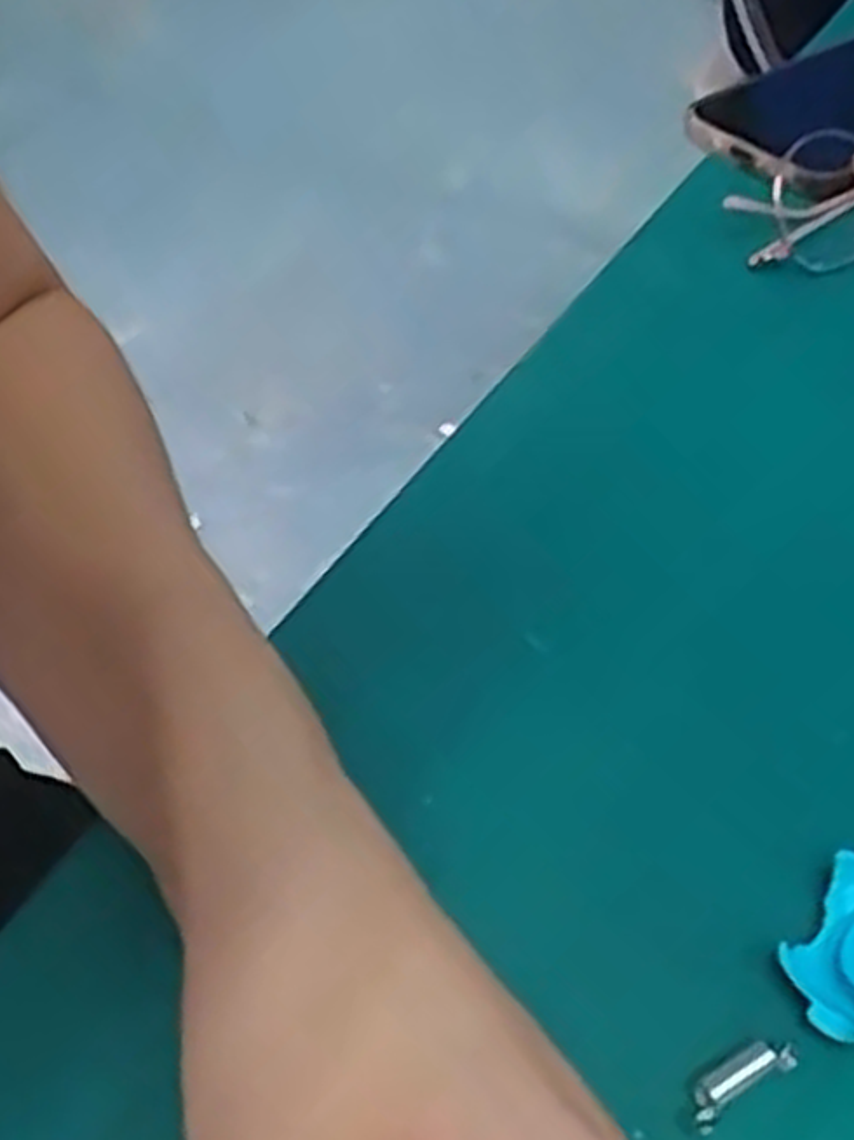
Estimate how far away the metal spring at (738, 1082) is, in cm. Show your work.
Endpoints: (691, 1120), (791, 1044)
Physical span ~ 2.4 cm
Span in pixels = sqrt((791 - 691)**2 + (1120 - 1044)**2) = 126 px
Focal length ~ 1330 px
Distance = focal length * physical span / span in pixels = 1330 * 2.4 / 126 = 25.3 cm
